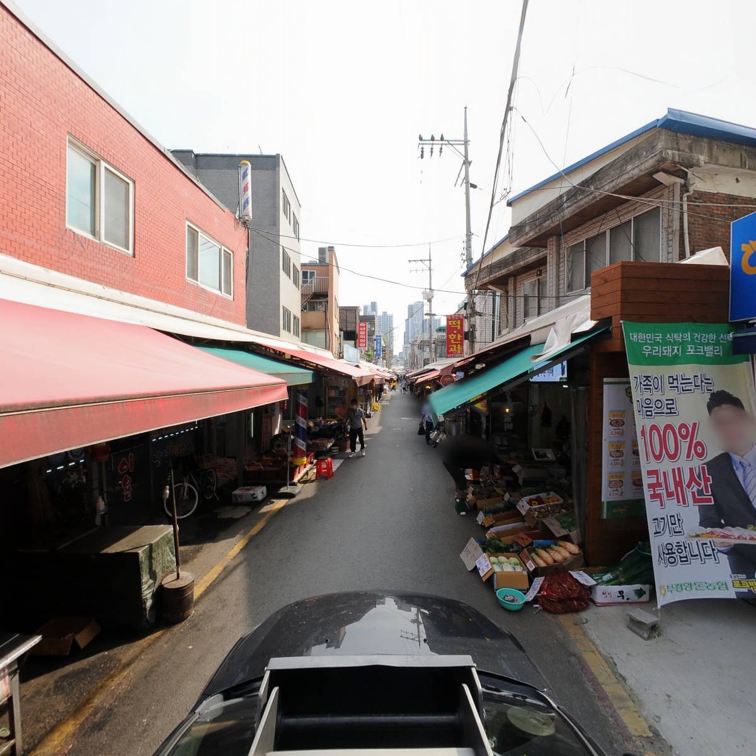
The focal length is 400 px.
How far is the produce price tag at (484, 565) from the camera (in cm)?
546.1
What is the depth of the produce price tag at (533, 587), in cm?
499.6
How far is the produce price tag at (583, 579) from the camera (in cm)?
504.7
